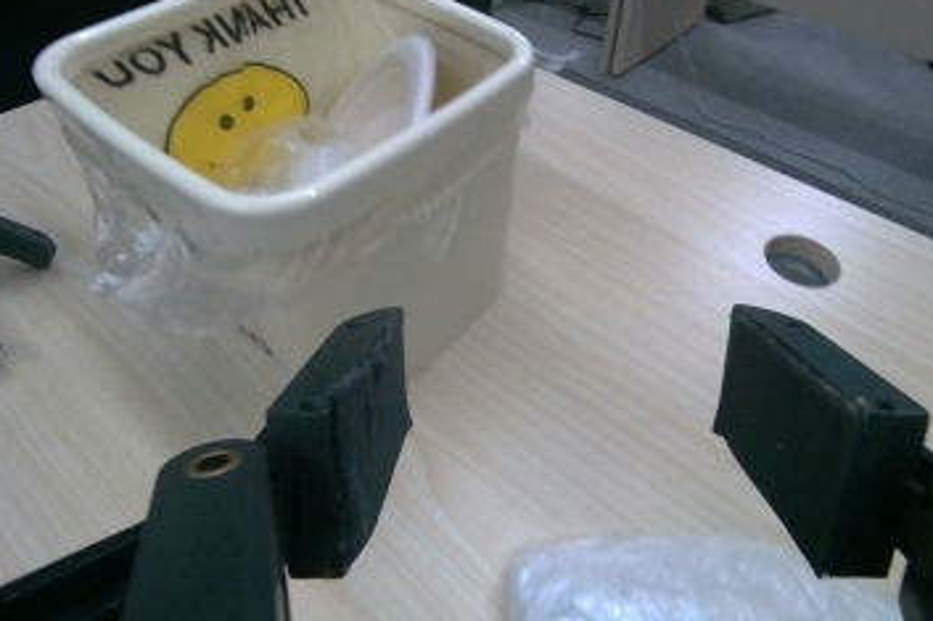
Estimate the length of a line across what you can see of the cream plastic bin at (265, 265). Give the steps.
Actual size ≈ 18.1 cm
Opposite edges: (77, 157), (509, 186)
Apparent size = √((509 - 77)² + (186 - 157)²) = 433 px
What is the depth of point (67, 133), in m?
0.227
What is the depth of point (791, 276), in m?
0.386
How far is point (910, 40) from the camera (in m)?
1.268
